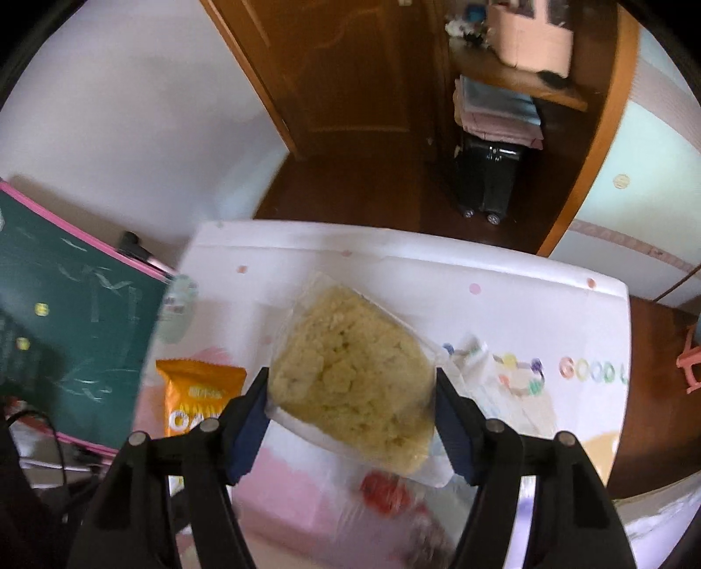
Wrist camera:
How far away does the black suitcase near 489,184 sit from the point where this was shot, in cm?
The depth is 81.1 cm.
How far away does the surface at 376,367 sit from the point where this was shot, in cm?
The depth is 9.7 cm.
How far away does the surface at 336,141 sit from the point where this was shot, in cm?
The depth is 123.7 cm.
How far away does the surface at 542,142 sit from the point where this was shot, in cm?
The depth is 55.9 cm.
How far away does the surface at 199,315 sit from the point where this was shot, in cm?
The depth is 34.4 cm.
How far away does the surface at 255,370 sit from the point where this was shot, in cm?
The depth is 29.0 cm.
